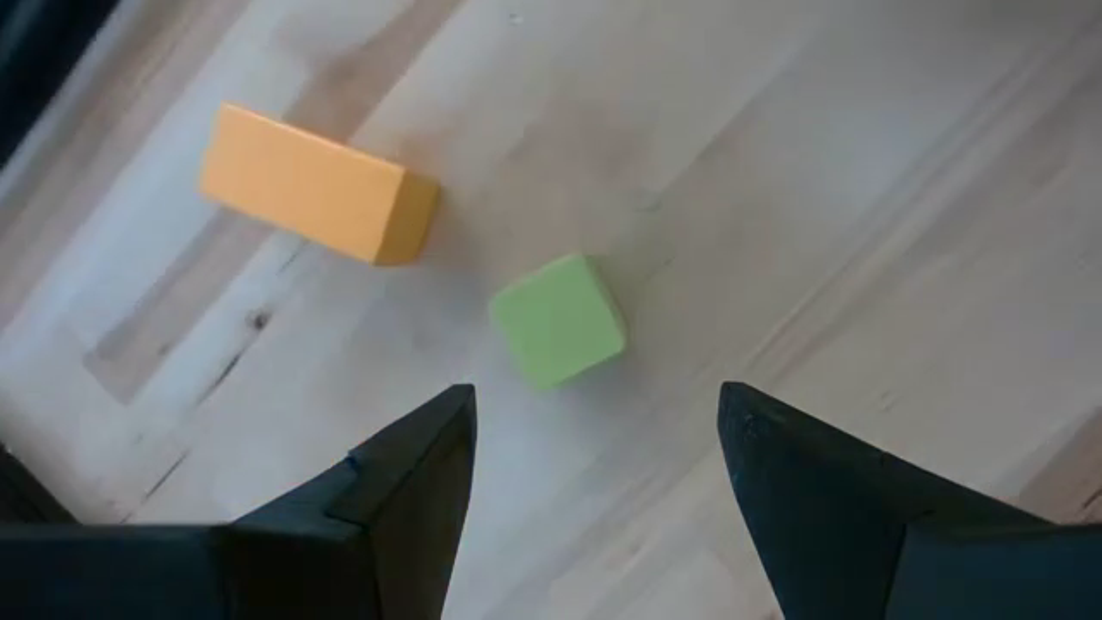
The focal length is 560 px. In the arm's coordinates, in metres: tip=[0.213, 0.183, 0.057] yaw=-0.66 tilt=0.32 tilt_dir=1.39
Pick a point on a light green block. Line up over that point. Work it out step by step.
Light green block: at (557, 316)
Spot straight below the gripper: (622, 359)
Error right in the image: about -0.016 m
Error up in the image: about 0.016 m
Image right, in the arm's axes = (cos(yaw), sin(yaw)) = (cos(-0.66), sin(-0.66)) = (0.790, -0.613)
Image up, in the arm's axes = (-sin(yaw), cos(yaw)) = (0.613, 0.790)
Move = error right * image right + error up * image up = -0.016 * (0.790, -0.613) + 0.016 * (0.613, 0.790) = (-0.003, 0.022) m
Target = tip + move = (0.213, 0.183) + (-0.003, 0.022) = (0.210, 0.205) m
Length of the move = sqrt((-0.003)^2 + 0.022^2) = 0.022 m
Lined up before moving (within 0.02 m)? 0.022 >= 0.02, so no
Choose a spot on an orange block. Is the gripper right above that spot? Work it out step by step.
Orange block: at (300, 181)
Spot straight below the gripper: (622, 359)
Error right in the image: about -0.091 m
Error up in the image: about 0.055 m
Image right, in the arm's axes = (cos(yaw), sin(yaw)) = (cos(-0.66), sin(-0.66)) = (0.790, -0.613)
Image up, in the arm's axes = (-sin(yaw), cos(yaw)) = (0.613, 0.790)
Move = error right * image right + error up * image up = -0.091 * (0.790, -0.613) + 0.055 * (0.613, 0.790) = (-0.038, 0.099) m
Target = tip + move = (0.213, 0.183) + (-0.038, 0.099) = (0.175, 0.282) m
Length of the move = sqrt((-0.038)^2 + 0.099^2) = 0.106 m
Lined up (within 0.02 m)? 0.106 >= 0.02, so no
